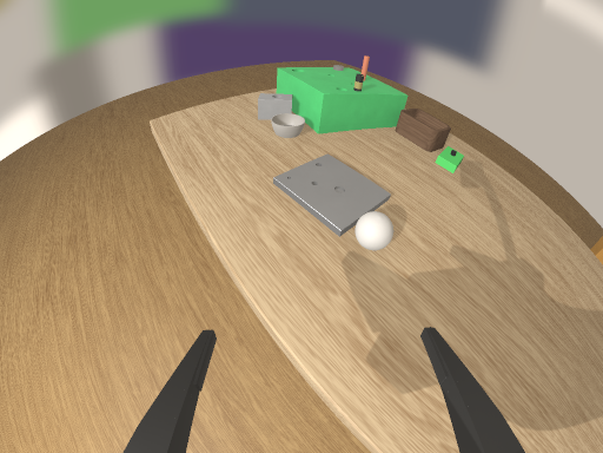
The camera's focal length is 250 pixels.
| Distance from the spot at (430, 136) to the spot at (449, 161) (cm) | 6 cm |
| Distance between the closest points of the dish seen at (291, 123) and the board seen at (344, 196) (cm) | 7 cm |
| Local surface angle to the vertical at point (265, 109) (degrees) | 0 deg |
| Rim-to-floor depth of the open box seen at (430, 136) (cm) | 4 cm |
